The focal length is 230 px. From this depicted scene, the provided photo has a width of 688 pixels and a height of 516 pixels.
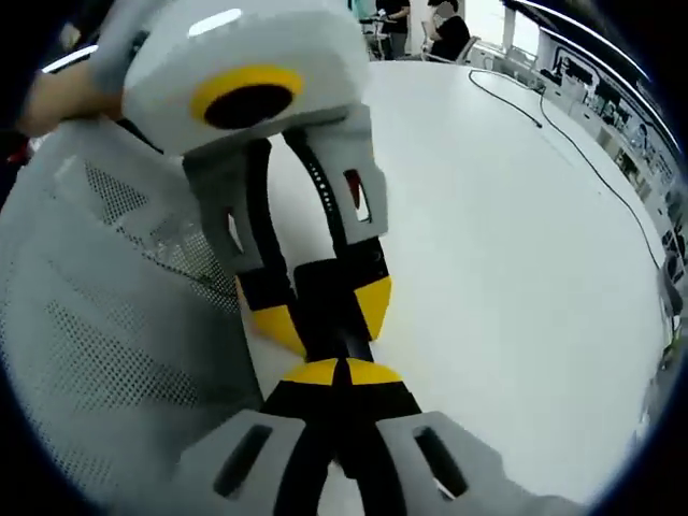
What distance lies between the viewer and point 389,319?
0.152m

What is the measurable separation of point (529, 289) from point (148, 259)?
347 mm

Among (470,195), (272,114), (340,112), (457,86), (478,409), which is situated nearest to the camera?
(272,114)

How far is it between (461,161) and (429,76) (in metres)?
0.412

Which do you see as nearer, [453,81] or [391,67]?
[453,81]

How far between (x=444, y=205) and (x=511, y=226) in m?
0.076

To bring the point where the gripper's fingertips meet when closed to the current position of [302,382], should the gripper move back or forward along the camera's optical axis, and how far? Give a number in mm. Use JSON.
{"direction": "back", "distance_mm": 49}

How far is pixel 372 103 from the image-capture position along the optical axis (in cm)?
31.8

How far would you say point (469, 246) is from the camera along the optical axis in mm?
174

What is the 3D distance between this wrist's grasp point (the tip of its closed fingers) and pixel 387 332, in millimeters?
29

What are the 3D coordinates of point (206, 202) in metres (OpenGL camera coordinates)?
(-0.061, 0.025, -0.087)

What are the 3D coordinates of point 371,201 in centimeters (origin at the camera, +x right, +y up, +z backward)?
(1.3, 2.5, -9.8)

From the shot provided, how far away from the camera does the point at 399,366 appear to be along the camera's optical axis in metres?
0.136

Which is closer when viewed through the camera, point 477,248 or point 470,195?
point 477,248

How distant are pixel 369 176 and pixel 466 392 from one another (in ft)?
0.495

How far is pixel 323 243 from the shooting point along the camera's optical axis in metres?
0.187

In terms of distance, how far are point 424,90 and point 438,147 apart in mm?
242

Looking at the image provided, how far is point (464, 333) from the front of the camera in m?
0.140

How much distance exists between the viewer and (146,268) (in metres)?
0.152

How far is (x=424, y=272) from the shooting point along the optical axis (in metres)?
0.167

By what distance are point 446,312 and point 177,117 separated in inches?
7.02

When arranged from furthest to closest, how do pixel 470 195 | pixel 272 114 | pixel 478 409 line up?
pixel 470 195 > pixel 478 409 > pixel 272 114

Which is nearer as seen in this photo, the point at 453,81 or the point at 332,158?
the point at 332,158

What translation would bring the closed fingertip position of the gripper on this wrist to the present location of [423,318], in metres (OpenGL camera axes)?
(0.046, 0.013, -0.022)

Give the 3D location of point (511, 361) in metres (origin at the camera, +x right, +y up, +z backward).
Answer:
(0.128, -0.079, -0.124)

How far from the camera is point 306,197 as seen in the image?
215mm

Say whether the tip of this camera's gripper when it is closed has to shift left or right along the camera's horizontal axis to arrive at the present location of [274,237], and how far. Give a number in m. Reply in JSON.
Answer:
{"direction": "left", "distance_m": 0.046}
